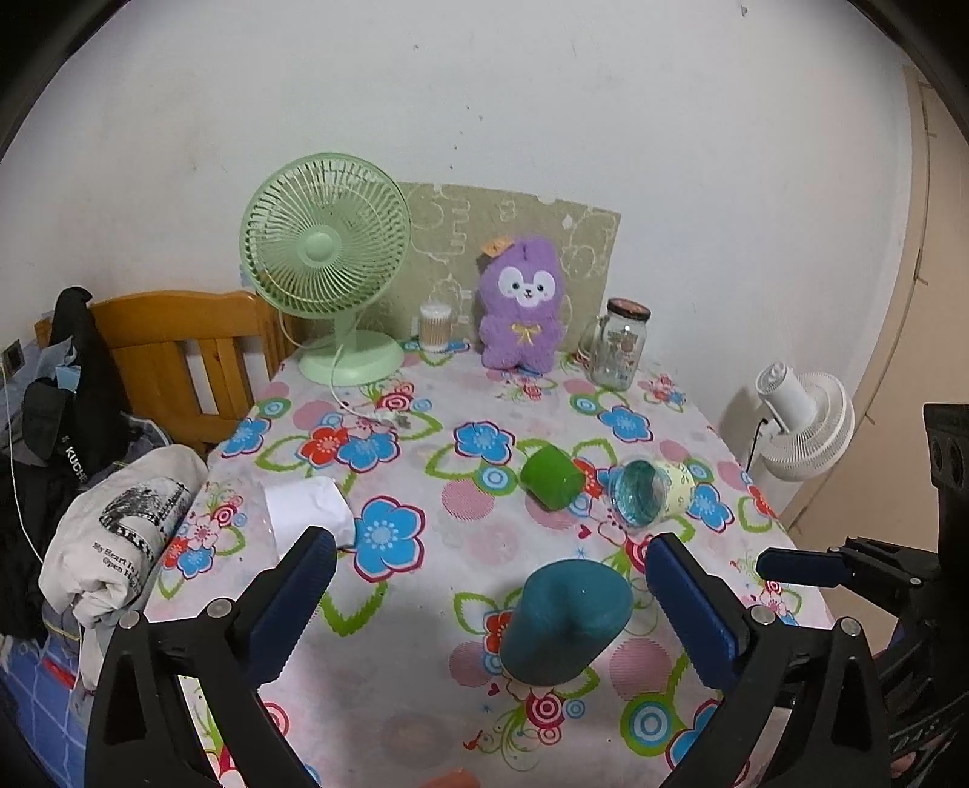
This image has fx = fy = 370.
What's the grasp width for the green cup at (552, 482), in centimetres? Leave out the unit.
6.3
how far away is the cotton swab jar at (438, 328) from the floral tablecloth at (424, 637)
In centimetres, please. Leave out the unit.
48.9
distance from camera to the wooden chair, in centimetres? Leave out the unit.
58.7
Between the teal cup at (564, 619) and the floral tablecloth, which is at greater depth?
floral tablecloth
Tell me the width of the purple plush in the real world. In centimetres, please. Leave out the unit.
12.9
Order the green desk fan and the cotton swab jar by distance to the camera: which is closest?
green desk fan
What depth would a depth sensor at the camera report for the purple plush, in centimetres? Leave out the unit.
55.5
